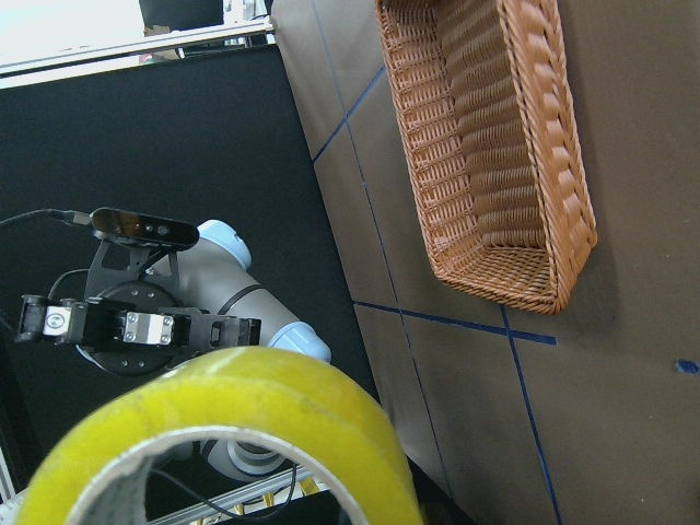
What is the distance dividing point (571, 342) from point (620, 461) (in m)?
0.120

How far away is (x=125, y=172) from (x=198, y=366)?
1340 mm

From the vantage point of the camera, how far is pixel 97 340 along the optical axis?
0.354m

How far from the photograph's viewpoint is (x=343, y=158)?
1084mm

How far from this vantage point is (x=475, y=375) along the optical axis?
29.70 inches

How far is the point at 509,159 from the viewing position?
1.673ft

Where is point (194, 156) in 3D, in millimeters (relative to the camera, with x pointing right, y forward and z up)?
(-419, 1350, 277)

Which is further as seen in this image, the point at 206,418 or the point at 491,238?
the point at 491,238

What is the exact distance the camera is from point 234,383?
0.111 m

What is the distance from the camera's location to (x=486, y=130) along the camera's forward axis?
53.3 cm

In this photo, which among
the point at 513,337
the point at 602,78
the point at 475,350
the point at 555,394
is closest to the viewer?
the point at 602,78

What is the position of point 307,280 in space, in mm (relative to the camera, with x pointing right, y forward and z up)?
(-122, 1418, -55)

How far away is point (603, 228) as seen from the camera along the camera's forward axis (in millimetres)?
424

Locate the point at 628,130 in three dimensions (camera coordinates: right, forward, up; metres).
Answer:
(0.205, 0.373, 0.096)

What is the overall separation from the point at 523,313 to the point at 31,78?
130.8 centimetres

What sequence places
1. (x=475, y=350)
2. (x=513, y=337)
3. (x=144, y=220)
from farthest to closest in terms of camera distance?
(x=475, y=350), (x=513, y=337), (x=144, y=220)

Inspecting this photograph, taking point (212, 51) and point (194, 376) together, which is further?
point (212, 51)

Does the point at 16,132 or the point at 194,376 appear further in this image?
the point at 16,132

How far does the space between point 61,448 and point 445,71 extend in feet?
1.820

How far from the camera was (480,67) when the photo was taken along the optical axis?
51.2cm

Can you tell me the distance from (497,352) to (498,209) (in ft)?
0.709

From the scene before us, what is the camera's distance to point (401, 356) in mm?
1081

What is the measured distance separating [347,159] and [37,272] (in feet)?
2.703
